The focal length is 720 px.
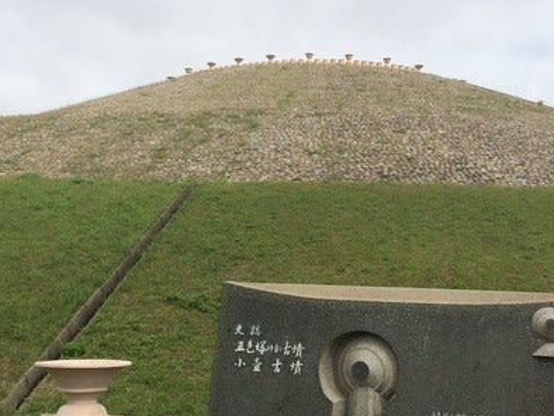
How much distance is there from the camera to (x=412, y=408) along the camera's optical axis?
602 cm

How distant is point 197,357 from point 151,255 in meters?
5.54

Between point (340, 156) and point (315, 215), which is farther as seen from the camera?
point (340, 156)

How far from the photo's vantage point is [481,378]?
19.5 ft

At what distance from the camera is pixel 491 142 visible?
28097 millimetres

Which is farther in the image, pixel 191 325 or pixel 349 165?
pixel 349 165

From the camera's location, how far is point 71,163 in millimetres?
26691

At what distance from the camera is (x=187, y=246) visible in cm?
1771

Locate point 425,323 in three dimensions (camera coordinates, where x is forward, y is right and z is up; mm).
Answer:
(6099, 1267, -991)

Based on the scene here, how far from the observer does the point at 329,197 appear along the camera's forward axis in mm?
21719

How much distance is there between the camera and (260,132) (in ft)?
95.7

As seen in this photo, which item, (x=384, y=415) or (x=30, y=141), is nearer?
(x=384, y=415)

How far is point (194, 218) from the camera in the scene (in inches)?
785

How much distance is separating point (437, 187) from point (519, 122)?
1016 cm

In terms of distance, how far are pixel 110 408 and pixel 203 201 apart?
11.5 meters

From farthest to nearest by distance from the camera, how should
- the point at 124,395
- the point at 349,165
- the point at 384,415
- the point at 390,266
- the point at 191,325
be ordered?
1. the point at 349,165
2. the point at 390,266
3. the point at 191,325
4. the point at 124,395
5. the point at 384,415

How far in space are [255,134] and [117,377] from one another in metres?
18.6

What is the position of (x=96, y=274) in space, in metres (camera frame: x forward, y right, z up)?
(15.91, -4.04, -1.49)

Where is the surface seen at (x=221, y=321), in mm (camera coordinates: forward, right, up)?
(7240, -566, -1152)

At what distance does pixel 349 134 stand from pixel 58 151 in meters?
11.5

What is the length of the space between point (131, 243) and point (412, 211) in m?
7.92

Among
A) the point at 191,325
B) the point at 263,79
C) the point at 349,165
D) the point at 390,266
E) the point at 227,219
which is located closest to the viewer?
the point at 191,325

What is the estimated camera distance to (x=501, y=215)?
789 inches
